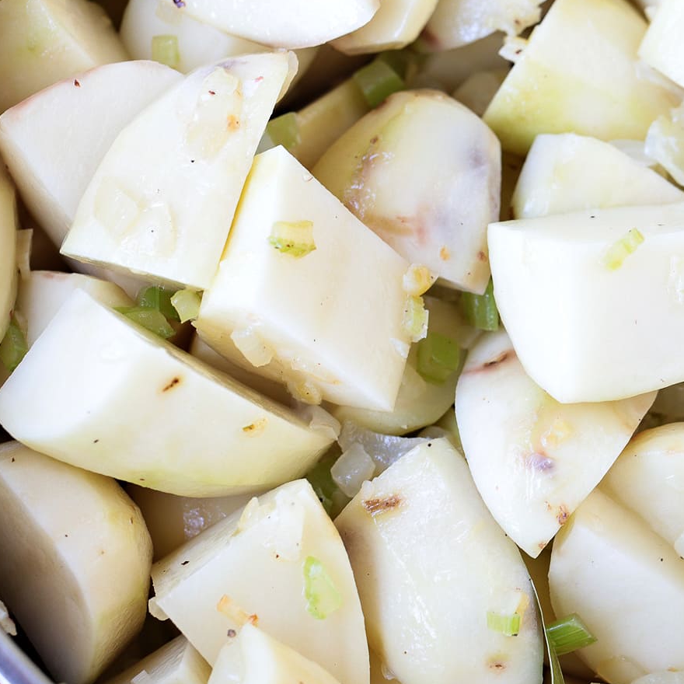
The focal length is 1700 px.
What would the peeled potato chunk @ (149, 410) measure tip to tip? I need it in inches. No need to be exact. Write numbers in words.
two inches
